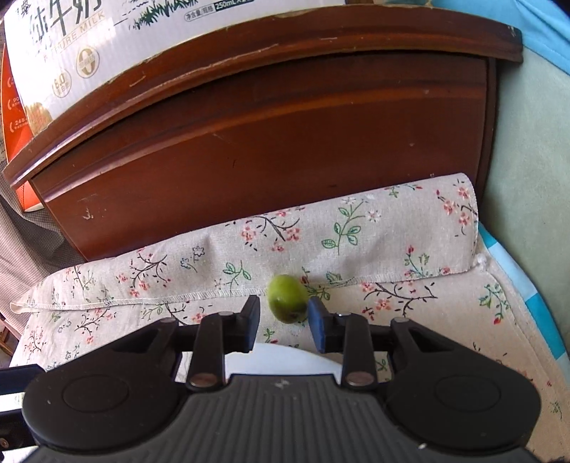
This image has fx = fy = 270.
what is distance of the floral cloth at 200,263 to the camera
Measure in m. The camera is separated from the floral cloth at 200,263 by 0.198 m.
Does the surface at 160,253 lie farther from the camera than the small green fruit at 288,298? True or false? True
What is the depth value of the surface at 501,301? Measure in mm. The surface at 501,301 sits 139 mm from the camera.
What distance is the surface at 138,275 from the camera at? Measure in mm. The surface at 138,275 is at a depth of 202 mm.
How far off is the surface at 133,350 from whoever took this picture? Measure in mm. Seen from the camera, the surface at 133,350 lies at a depth of 70 mm.
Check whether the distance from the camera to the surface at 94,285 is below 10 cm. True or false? False
